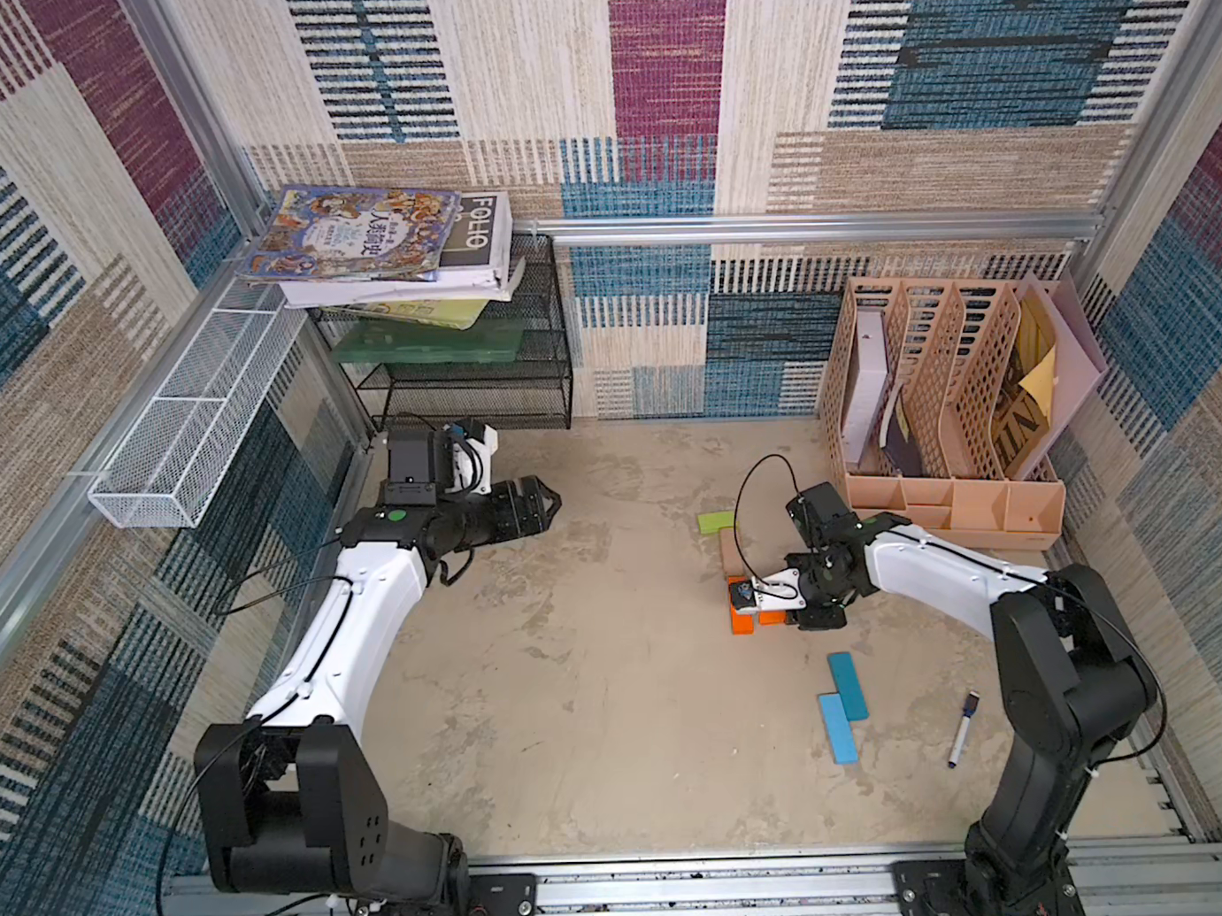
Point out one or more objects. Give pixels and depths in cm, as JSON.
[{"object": "black wire mesh shelf", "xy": [500, 359], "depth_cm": 96.1}, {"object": "green folder on shelf", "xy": [386, 340], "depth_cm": 99.5}, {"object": "colourful illustrated book", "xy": [307, 231], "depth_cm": 83.4}, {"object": "dark notebook in organizer", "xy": [906, 459], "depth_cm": 111.8}, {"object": "white wire mesh basket", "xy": [165, 473], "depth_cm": 71.1}, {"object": "yellow paper in organizer", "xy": [1040, 382], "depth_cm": 92.2}]
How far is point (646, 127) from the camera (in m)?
0.86
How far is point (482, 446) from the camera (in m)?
0.78
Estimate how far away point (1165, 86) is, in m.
0.82
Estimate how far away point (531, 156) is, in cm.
88.6
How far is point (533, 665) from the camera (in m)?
0.95
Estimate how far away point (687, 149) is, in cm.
88.3
